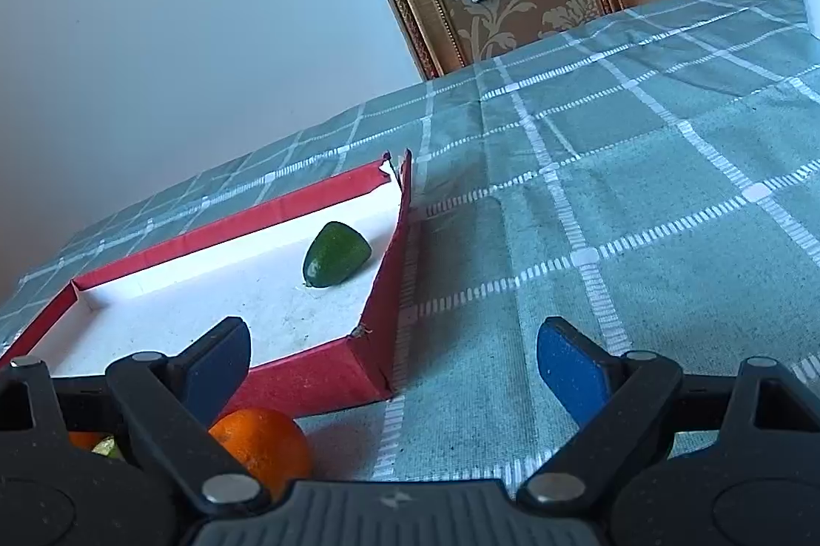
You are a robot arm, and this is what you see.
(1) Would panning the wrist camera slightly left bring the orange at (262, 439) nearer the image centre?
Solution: yes
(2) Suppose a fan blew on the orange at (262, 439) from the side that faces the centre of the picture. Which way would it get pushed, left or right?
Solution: left
